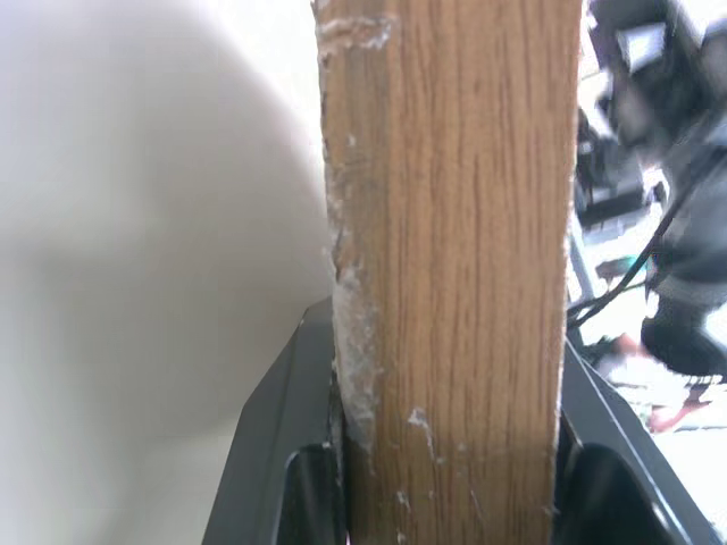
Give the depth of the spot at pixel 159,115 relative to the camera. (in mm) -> 123 mm
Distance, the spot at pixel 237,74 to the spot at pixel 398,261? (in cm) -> 12.5 cm
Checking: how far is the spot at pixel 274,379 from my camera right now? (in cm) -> 6.6 cm
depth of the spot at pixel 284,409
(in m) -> 0.062 m
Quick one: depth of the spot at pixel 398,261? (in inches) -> 2.1 in
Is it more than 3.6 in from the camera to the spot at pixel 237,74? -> yes
